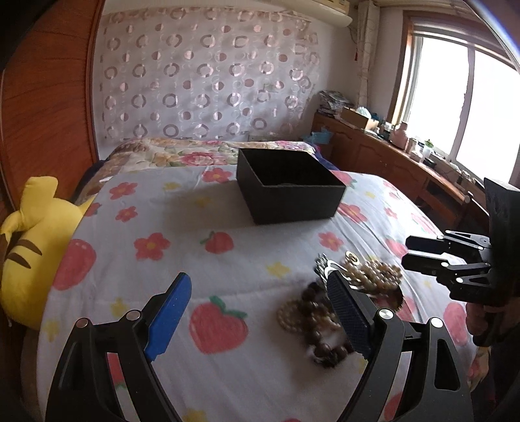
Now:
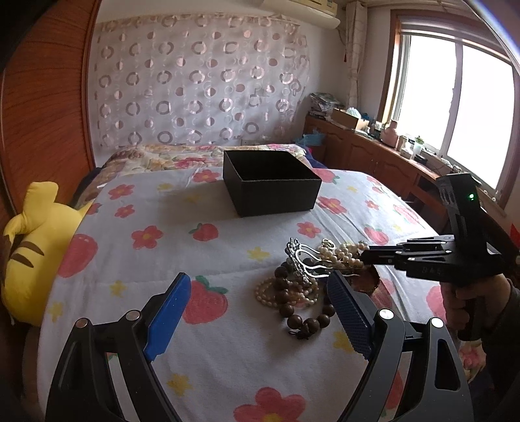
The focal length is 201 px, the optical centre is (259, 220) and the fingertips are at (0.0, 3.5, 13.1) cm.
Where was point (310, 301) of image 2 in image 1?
[336, 325]
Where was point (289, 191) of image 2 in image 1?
[312, 197]
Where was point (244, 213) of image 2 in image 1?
[261, 221]
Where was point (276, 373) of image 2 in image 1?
[299, 404]
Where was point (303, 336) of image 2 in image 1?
[328, 365]
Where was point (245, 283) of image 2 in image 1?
[266, 305]
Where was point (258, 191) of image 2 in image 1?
[279, 197]
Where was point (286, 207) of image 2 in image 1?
[306, 215]
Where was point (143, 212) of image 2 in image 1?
[147, 215]
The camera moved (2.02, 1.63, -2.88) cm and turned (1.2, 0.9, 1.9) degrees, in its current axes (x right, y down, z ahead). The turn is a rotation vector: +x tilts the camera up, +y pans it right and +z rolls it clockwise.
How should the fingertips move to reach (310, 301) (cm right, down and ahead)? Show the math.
In image 1: (336, 325)
Lens distortion: too large to triangulate
Depth by eye ≈ 17.9 cm
Right of the camera ≈ 4.9 cm
Down from the camera ≈ 7.8 cm
Offset = (right, down, depth) − fingertips = (4.9, 7.8, 17.9) − (0.0, 3.5, 13.1) = (4.9, 4.3, 4.8) cm
Is that point where the fingertips would close? no
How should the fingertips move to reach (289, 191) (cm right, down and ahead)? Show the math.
In image 1: (312, 197)
Lens distortion: small
With the camera's turn undone = (312, 197) rotated by (-1.2, -0.9, -1.9) degrees = (308, 200)
Parallax in x = 308 − 289 = 19 px
Pixels from centre = 308 − 259 = 49 px
Depth = (focal length × move right − pixels from centre × move ahead) ÷ parallax = (201 × 2.02 − 49 × (-2.88)) ÷ 19 = (406.02 − (-141.12)) ÷ 19 = 547.14 ÷ 19 = 28.8 cm
Right of the camera = (x − centre x) × depth ÷ focal length = (289 − 259) × 28.8 ÷ 201 = 4.3 cm
Down from the camera = (y − centre y) × depth ÷ focal length = (191 − 220) × 28.8 ÷ 201 = -4.2 cm
Offset = (right, down, depth) − fingertips = (4.3, -4.2, 28.8) − (0.0, 3.5, 13.1) = (4.3, -7.7, 15.7) cm
Is that point where the fingertips would close? no
